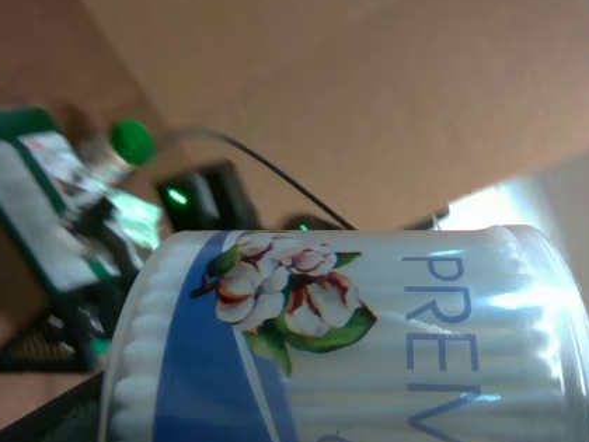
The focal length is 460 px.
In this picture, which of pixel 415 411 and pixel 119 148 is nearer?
pixel 415 411

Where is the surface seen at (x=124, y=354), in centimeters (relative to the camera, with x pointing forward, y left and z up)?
(7.5, 2.7, -2.1)

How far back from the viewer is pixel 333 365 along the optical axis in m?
0.066

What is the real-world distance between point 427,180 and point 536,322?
0.861 metres

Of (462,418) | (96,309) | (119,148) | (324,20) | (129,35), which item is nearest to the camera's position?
(462,418)

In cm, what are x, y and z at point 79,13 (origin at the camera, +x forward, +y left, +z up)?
(81.8, 36.7, 35.7)

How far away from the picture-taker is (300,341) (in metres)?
0.069

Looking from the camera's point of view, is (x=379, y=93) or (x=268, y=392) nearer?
(x=268, y=392)

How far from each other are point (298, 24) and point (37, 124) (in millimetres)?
449

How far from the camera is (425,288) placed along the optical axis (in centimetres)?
7.2

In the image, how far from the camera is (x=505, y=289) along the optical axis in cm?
7.0

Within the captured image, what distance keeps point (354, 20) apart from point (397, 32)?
80 mm

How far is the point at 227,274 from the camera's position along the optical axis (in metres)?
0.080

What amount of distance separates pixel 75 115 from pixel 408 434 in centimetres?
73.7

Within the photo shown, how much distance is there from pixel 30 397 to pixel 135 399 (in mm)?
471

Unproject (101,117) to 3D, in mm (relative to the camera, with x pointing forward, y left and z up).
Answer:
(752, 302, 164)

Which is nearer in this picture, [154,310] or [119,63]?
[154,310]

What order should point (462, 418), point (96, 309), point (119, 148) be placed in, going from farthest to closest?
point (119, 148), point (96, 309), point (462, 418)

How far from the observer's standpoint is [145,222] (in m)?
0.696

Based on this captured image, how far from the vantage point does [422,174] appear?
0.886 metres

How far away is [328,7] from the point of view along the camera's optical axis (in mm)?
789

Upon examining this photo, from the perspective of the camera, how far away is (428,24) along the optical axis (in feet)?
2.544

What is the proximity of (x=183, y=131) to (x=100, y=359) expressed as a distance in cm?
62.2
